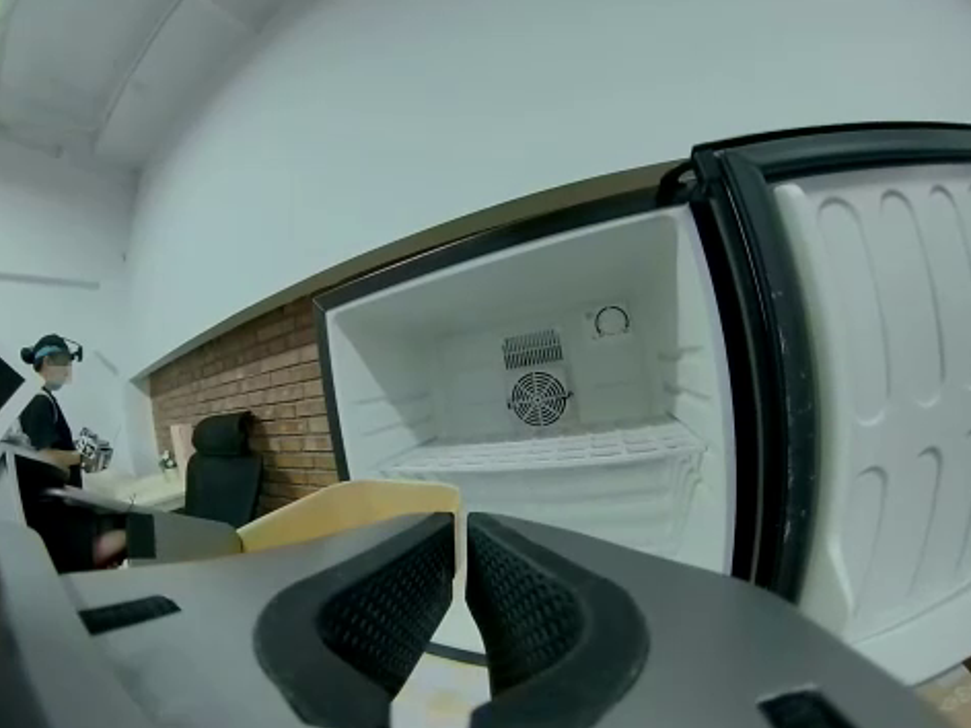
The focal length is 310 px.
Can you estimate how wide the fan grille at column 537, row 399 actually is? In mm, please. roughly 83 millimetres
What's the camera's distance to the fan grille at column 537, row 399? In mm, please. roughly 456 millimetres
